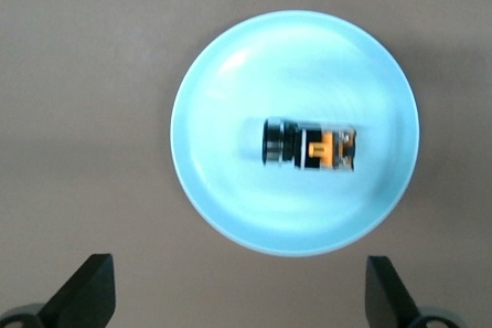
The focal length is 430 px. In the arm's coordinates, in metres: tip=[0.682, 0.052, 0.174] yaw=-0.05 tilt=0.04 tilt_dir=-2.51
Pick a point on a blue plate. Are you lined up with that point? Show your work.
Blue plate: pixel (225, 201)
Going straight down, the gripper lands at: (261, 171)
Error right in the image ~ -0.029 m
Error up in the image ~ -0.023 m
Image right, in the arm's axes = (cos(yaw), sin(yaw)) = (cos(-0.05), sin(-0.05)) = (0.999, -0.050)
Image up, in the arm's axes = (-sin(yaw), cos(yaw)) = (0.050, 0.999)
Move = error right * image right + error up * image up = -0.029 * (0.999, -0.050) + (-0.023) * (0.050, 0.999) = (-0.030, -0.022) m
Target = tip + move = (0.682, 0.052) + (-0.030, -0.022) = (0.652, 0.030) m
Length of the move = sqrt((-0.030)**2 + (-0.022)**2) = 0.037 m
Lined up (within 0.02 m)? 0.037 >= 0.02, so no
